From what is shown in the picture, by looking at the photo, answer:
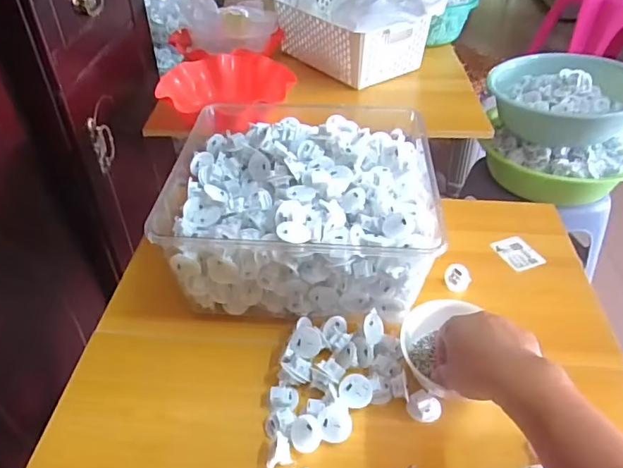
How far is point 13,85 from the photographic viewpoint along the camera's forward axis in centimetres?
61.7

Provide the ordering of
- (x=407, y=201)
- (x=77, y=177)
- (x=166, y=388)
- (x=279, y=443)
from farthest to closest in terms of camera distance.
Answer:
(x=77, y=177) → (x=407, y=201) → (x=166, y=388) → (x=279, y=443)

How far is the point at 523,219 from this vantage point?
0.74 metres

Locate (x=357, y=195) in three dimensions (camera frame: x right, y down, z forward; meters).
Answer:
(0.051, -0.042, 0.564)

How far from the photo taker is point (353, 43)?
2.887 ft

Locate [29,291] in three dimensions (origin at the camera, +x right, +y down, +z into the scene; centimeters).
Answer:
(-39.0, 8.0, 68.4)

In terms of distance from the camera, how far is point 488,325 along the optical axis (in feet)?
1.50

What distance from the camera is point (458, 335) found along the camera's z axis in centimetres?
46.0

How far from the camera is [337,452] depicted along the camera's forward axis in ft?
1.56

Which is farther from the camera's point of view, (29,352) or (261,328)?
(29,352)

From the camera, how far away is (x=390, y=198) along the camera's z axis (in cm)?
58.6

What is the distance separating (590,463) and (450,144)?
3.932 ft

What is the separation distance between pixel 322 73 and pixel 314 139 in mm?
439

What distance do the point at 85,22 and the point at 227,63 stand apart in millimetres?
254

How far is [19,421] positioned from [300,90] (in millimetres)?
703

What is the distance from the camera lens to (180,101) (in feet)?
2.79

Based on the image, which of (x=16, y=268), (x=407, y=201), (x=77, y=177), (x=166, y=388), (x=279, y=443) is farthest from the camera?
(x=77, y=177)

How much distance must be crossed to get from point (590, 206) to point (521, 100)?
11.18 inches

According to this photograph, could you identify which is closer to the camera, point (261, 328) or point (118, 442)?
point (118, 442)

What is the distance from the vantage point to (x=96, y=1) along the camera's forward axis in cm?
71.8

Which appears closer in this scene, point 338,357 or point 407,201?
point 338,357

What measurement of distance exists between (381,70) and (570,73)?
1.215 ft

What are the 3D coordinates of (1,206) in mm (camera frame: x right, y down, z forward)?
(-385, -34, 615)
